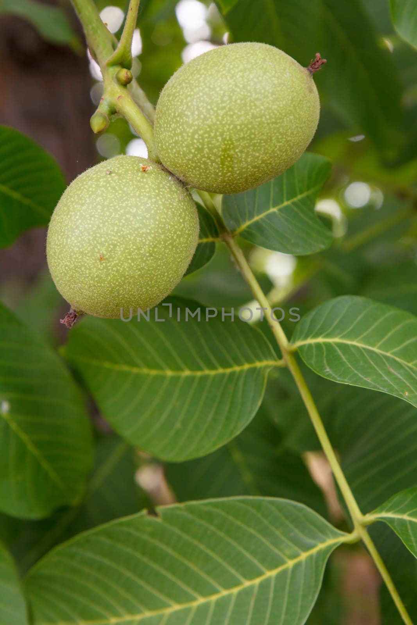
In this photo, does the spot at (x=111, y=233) lie less than 16 centimetres from the point the shot was taken from? (yes/no)
no
Find which of the green leaf @ (x=174, y=377) and the green unripe walnut @ (x=236, y=117) lies farther from the camera.
The more distant is the green leaf.
Give me the depth of the spot at (x=17, y=372). I need it in cm.
Close to 29.6 centimetres.
what's the real distance the green unripe walnut @ (x=236, y=117) to the spot at (x=353, y=426)
I need it in cm.
Straight line: 11.7 centimetres.
What's the distance between the green leaf @ (x=174, y=377) and the spot at (x=17, y=372) (cm)?
It's about 5.9 centimetres.
what's the real distance the spot at (x=111, y=233) to the spot at (x=317, y=176)
I need it in cm.
Estimated: 9.6 centimetres.
